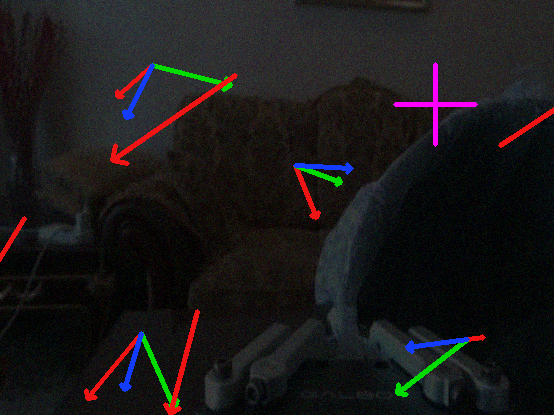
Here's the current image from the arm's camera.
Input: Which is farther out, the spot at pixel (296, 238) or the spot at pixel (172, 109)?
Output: spot at pixel (172, 109)
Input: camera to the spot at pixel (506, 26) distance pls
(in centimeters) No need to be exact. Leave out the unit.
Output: 231
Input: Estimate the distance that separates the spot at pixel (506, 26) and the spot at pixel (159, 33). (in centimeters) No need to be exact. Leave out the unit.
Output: 211
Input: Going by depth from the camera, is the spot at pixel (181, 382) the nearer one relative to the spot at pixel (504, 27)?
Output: Yes.
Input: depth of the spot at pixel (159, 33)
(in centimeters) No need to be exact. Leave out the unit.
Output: 235
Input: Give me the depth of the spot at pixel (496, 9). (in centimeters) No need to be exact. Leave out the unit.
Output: 230
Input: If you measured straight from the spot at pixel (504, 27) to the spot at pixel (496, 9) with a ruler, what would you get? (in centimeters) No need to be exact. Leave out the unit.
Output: 10
